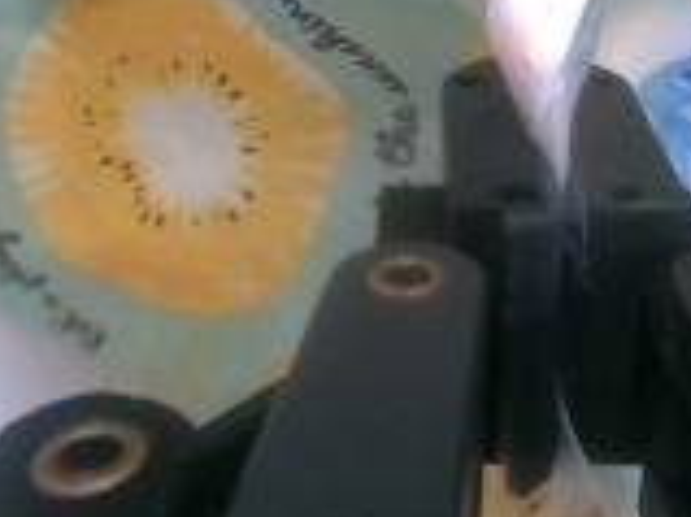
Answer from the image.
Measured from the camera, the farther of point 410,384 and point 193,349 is point 193,349.
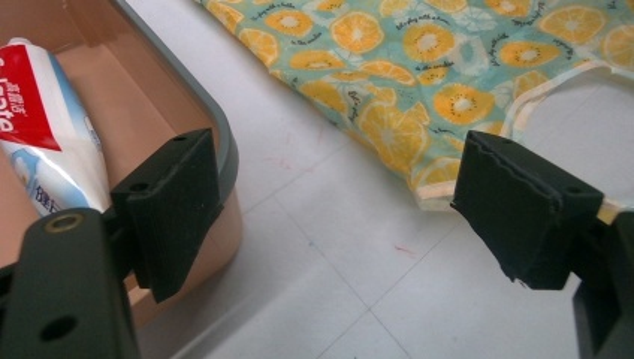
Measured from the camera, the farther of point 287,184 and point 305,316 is point 287,184.
